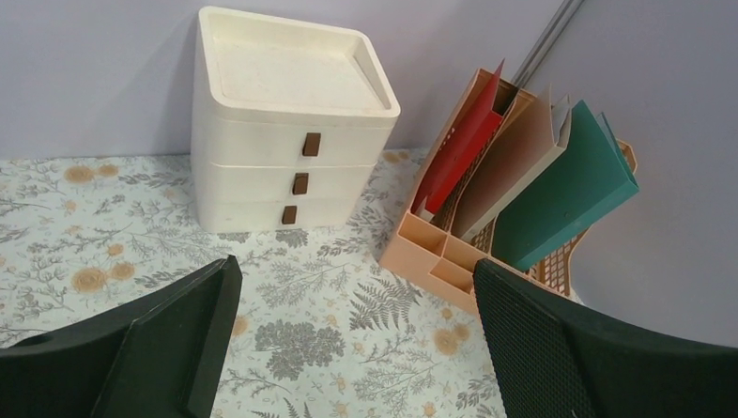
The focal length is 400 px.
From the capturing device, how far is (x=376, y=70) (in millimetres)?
640

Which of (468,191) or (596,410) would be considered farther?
(468,191)

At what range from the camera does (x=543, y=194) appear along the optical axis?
0.73 meters

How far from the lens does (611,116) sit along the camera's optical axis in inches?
32.69

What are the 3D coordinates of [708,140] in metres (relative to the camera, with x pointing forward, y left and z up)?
(0.705, -0.588, 0.119)

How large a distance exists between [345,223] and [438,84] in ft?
1.25

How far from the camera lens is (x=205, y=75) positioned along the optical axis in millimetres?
509

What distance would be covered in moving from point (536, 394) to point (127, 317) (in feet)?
0.31

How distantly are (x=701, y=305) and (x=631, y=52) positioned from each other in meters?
0.49

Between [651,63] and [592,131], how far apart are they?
0.751 feet

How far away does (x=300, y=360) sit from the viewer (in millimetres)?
562

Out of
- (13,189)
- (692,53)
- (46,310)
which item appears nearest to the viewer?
(46,310)

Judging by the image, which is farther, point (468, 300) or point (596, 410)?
point (468, 300)

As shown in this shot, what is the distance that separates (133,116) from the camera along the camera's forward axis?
64.2 cm

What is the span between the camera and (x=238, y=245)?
0.65 metres

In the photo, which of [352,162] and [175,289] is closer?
[175,289]

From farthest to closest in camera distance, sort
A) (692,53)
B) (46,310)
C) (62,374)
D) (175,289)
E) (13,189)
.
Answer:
(692,53)
(13,189)
(46,310)
(175,289)
(62,374)

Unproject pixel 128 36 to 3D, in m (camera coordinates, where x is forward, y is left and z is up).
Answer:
(0.549, 0.334, 0.240)

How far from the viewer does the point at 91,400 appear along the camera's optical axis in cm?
6.7

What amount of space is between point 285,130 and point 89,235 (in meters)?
0.33

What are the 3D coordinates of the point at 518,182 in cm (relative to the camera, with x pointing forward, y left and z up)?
(62.2, -22.9, 4.0)

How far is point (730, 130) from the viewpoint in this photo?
2.233ft

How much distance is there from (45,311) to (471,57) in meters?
0.86
